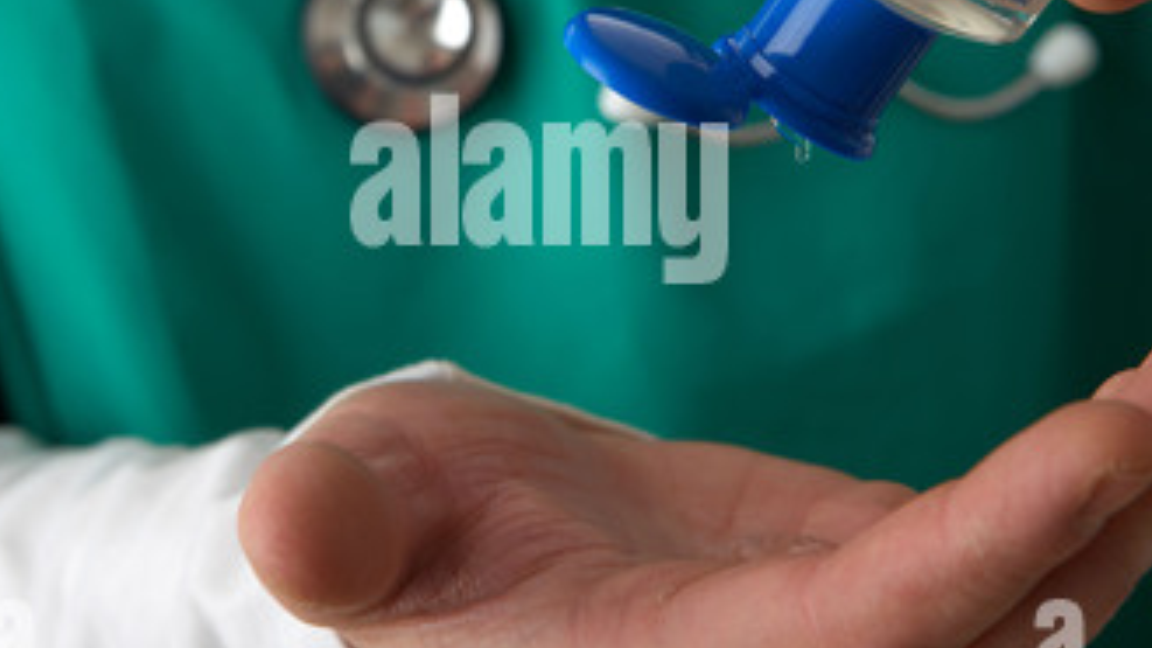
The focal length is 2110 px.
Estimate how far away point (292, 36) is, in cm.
45.0
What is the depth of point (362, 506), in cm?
30.9
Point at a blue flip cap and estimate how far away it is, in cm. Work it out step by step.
Pixel: (768, 61)
Edge pixels: (579, 61), (926, 54)
Apparent size = sqrt((926 - 579)**2 + (61 - 54)**2) = 347 px
True size ~ 5.6 cm
Depth = focal length * true size / apparent size = 2110 * 5.6 / 347 = 34.1 cm
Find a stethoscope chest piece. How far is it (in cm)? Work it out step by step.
Pixel: (404, 33)
Edge pixels: (306, 50), (498, 19)
Apparent size = sqrt((498 - 306)**2 + (50 - 19)**2) = 194 px
True size ~ 4.0 cm
Depth = focal length * true size / apparent size = 2110 * 4.0 / 194 = 43.5 cm
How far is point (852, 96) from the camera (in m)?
0.34
